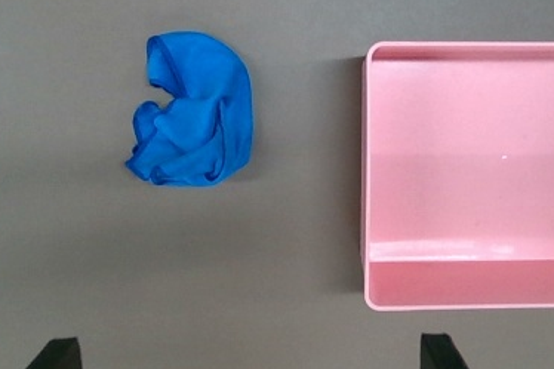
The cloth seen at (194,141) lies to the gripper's left.
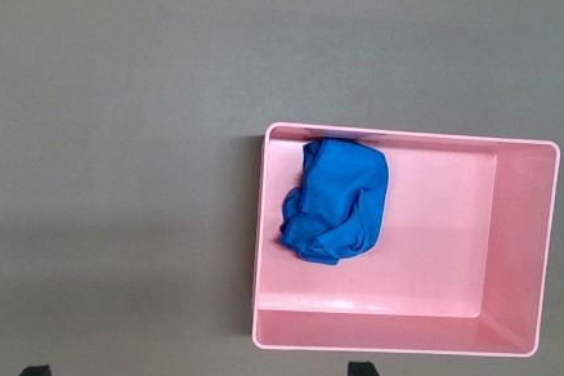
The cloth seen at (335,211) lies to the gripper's right.
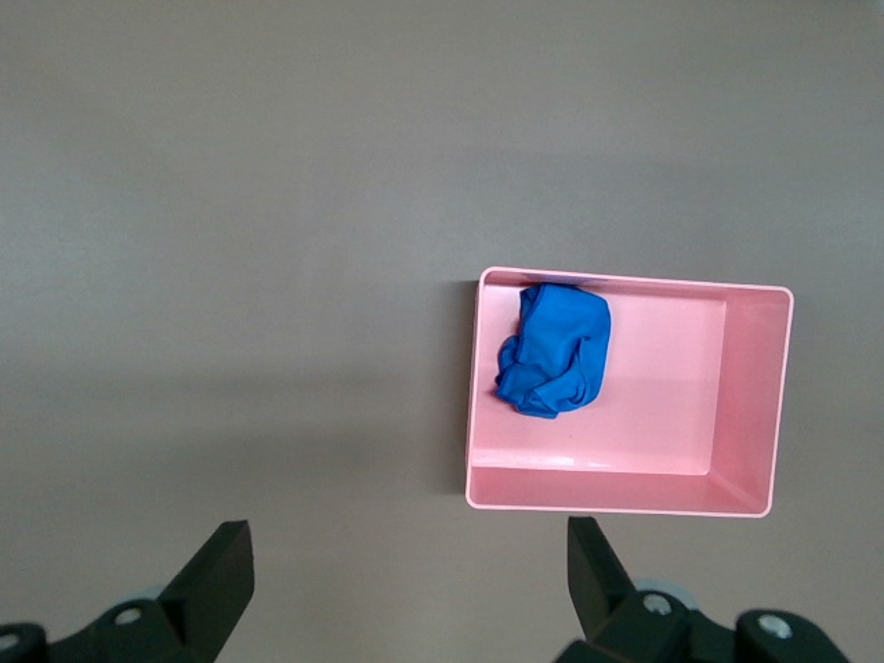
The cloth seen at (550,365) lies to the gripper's right.
